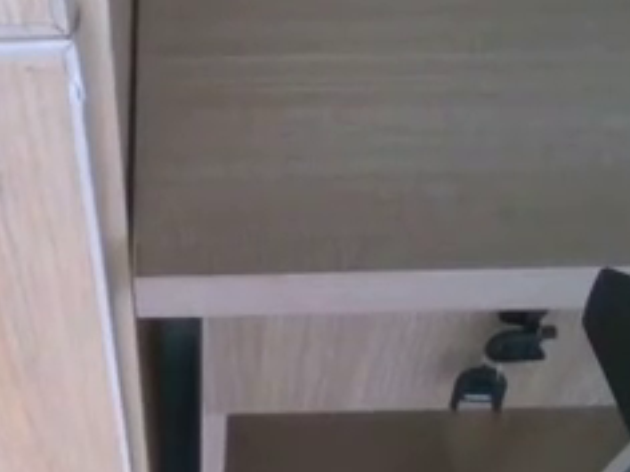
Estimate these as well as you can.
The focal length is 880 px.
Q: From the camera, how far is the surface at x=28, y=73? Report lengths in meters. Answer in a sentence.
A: The camera is separated from the surface at x=28, y=73 by 0.273 m.
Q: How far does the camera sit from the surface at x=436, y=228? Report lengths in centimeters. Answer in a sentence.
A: From where the picture was taken, the surface at x=436, y=228 is about 38.4 cm away.
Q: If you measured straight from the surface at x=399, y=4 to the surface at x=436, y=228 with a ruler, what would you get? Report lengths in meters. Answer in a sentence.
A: The Euclidean distance from the surface at x=399, y=4 to the surface at x=436, y=228 measures 0.150 m.
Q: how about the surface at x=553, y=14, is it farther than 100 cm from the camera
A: no
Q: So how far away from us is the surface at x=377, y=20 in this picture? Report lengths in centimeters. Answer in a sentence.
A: In camera coordinates, the surface at x=377, y=20 has a depth of 47.0 cm.
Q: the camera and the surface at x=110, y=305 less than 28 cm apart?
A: no
